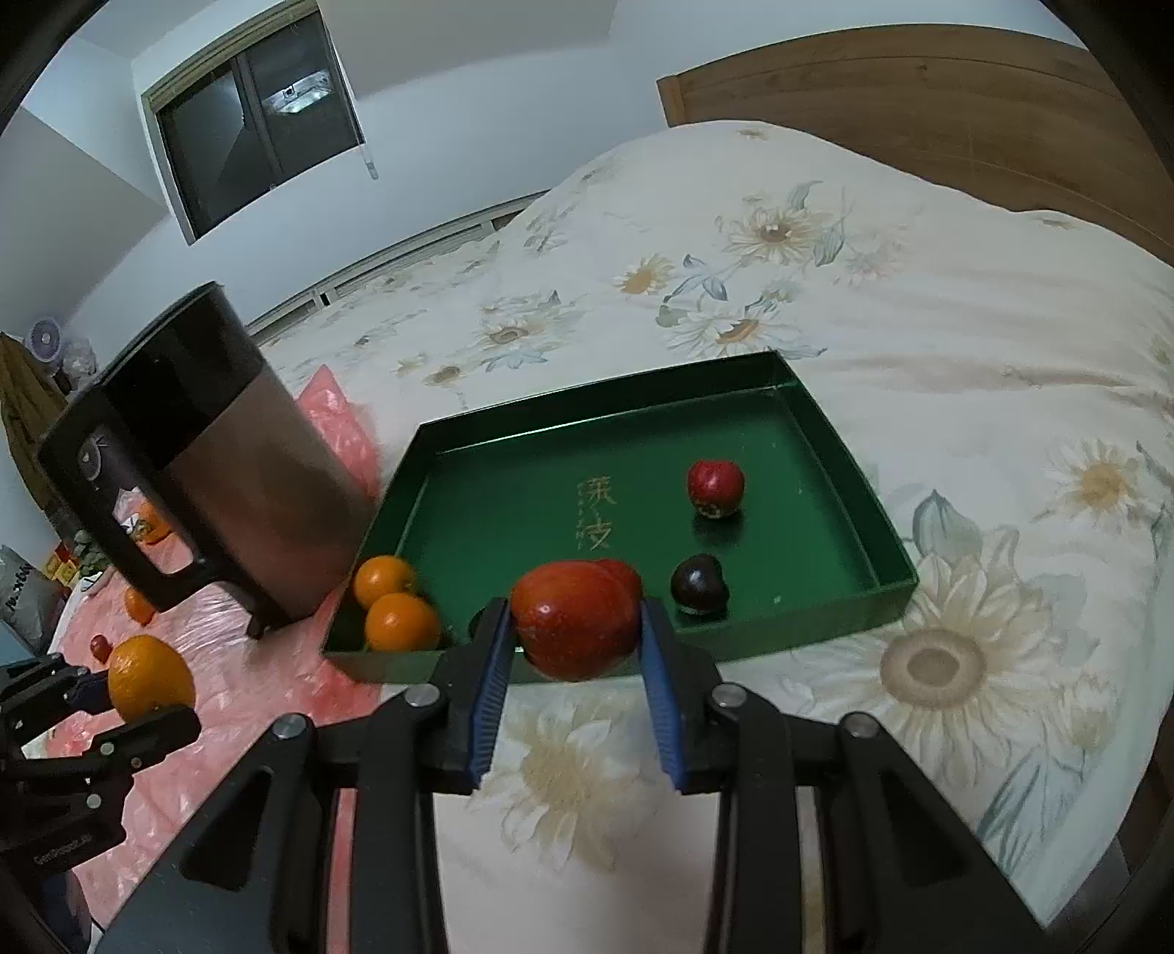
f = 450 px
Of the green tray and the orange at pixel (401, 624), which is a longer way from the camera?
the green tray
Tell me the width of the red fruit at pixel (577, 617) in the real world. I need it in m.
approximately 0.031 m
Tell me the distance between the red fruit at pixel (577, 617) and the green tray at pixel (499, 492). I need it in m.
approximately 0.225 m
